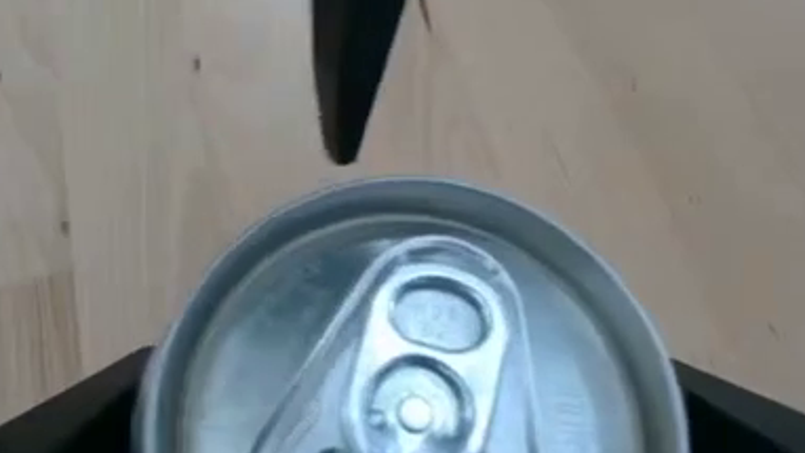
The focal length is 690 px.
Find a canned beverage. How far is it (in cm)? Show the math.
Pixel: (411, 449)
Endpoints: (140, 408), (681, 408)
Apparent size = 681 − 140 = 541 px
True size ≈ 6.0 cm
Distance from the camera = focal length × true size / apparent size = 690 × 6.0 / 541 = 7.7 cm
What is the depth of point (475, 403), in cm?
7.2
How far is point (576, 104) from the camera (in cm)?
24.0
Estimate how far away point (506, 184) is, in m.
0.224
